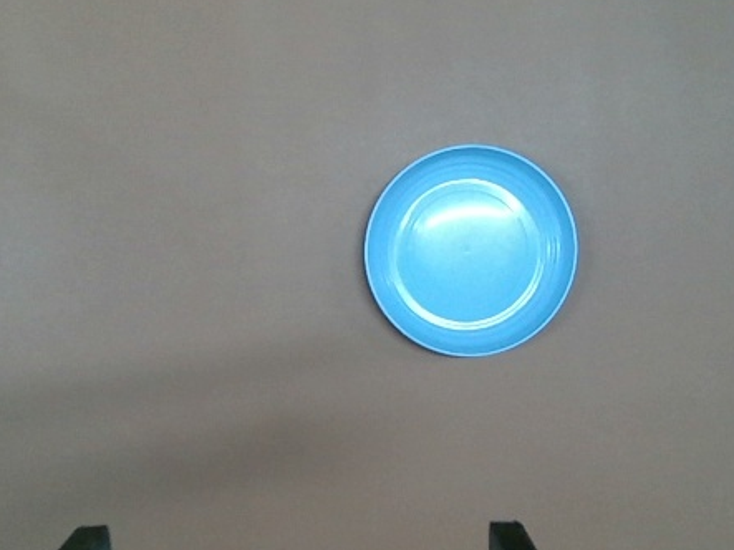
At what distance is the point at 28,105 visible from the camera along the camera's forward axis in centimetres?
62.0

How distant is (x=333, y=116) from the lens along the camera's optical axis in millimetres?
623

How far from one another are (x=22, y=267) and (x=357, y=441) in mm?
377

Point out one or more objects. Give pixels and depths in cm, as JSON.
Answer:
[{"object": "blue plate", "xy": [473, 250], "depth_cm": 62.2}]

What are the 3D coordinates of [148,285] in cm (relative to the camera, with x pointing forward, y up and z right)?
(62.8, -1.1, -21.7)

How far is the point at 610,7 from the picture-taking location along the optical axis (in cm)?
61.9

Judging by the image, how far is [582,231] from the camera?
62.7 cm

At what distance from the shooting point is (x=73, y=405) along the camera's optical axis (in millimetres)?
632

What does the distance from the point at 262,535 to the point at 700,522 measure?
17.31 inches

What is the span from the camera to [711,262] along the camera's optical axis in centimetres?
62.8

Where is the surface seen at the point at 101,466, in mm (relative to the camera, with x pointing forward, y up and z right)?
(635, -195, -270)

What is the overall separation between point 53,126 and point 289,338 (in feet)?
1.02

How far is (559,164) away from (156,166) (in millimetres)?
390

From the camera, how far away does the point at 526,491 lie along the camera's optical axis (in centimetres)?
63.7

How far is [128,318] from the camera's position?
24.75 inches
